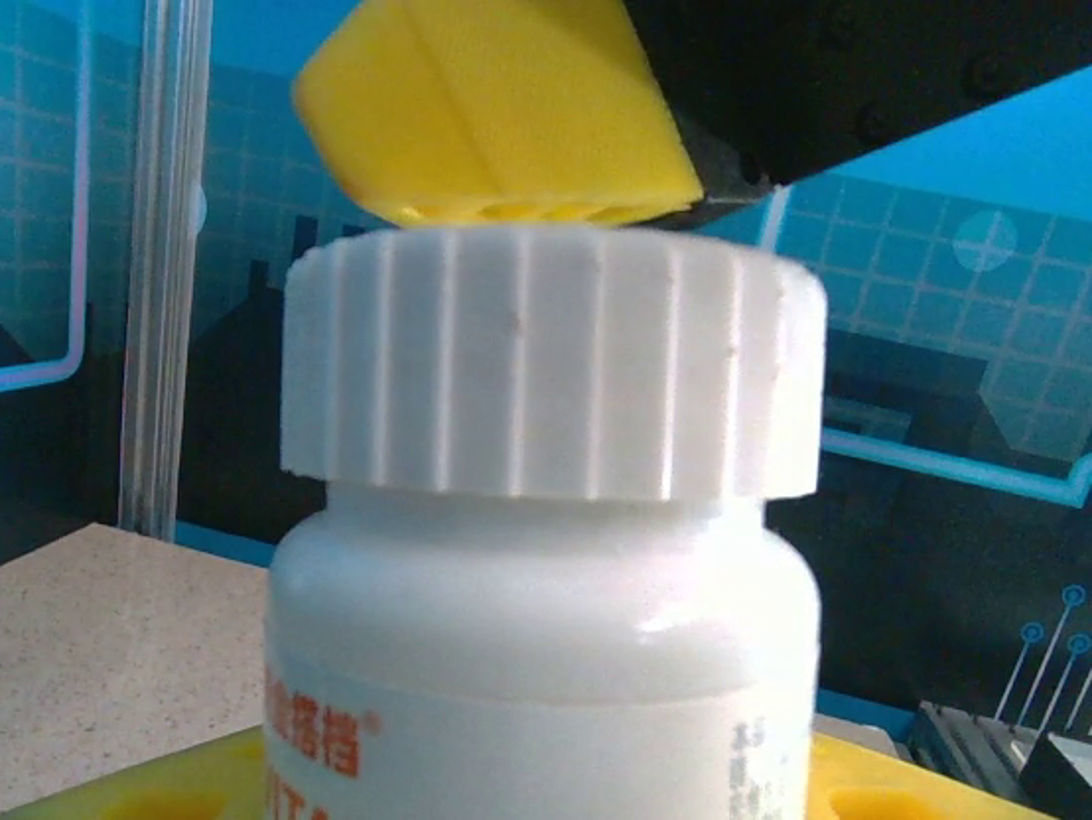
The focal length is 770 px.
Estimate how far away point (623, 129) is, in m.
0.111
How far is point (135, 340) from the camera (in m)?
0.676
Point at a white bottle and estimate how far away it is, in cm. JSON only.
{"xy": [545, 625], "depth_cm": 4.3}
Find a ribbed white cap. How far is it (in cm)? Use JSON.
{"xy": [550, 363], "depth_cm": 4.2}
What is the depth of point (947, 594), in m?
0.627
